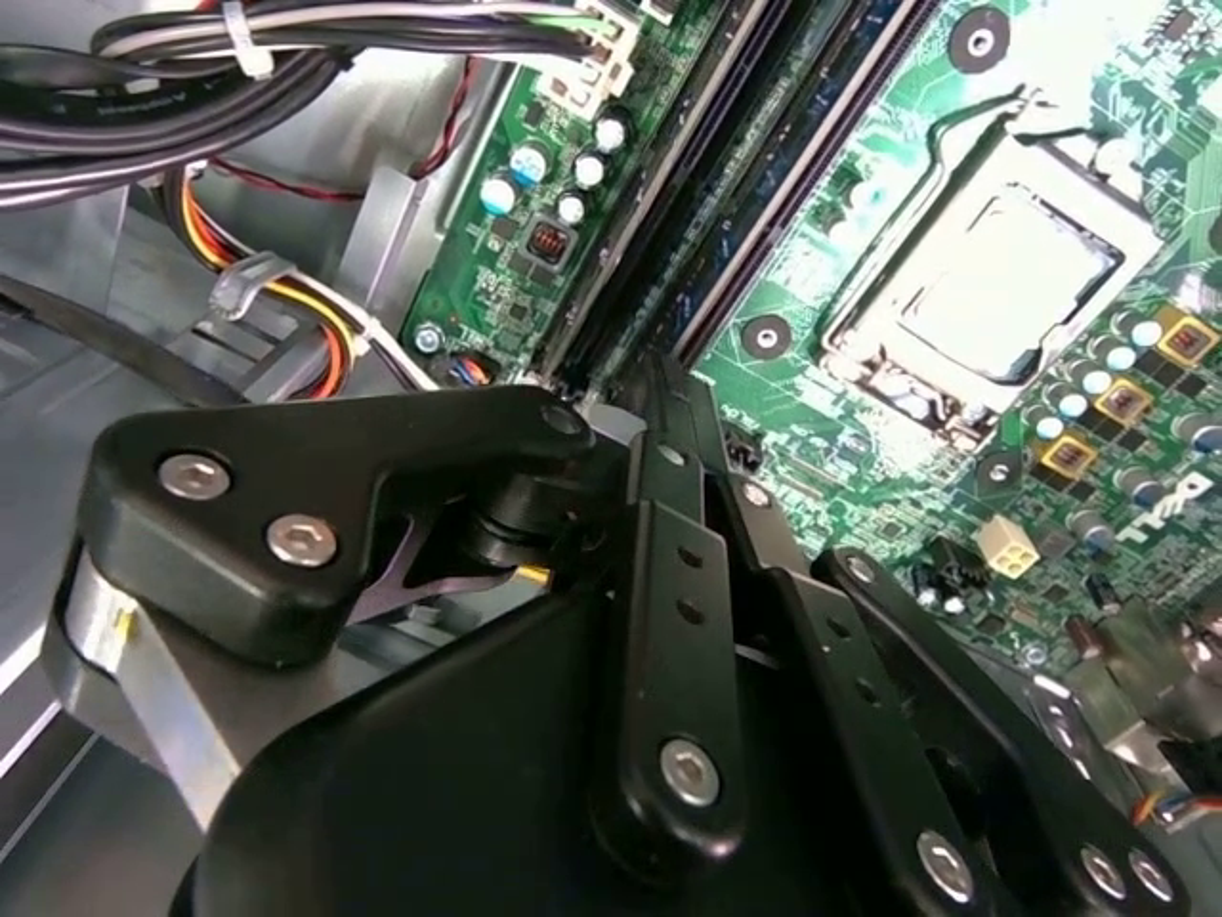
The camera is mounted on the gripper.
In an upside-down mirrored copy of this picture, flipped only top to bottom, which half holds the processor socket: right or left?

Right

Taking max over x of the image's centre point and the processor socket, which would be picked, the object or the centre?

The object

